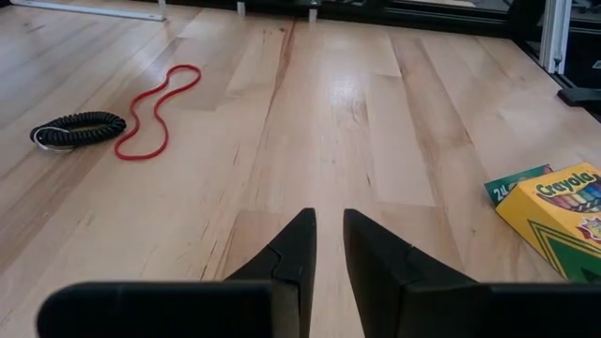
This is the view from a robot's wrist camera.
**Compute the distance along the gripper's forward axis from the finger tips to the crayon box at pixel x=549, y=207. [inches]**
2.7 in in the pointing direction.

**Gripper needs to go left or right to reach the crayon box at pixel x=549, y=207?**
I'd say right.

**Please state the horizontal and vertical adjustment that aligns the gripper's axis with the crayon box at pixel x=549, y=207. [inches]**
Move the gripper 5.5 in right and 1.1 in down.

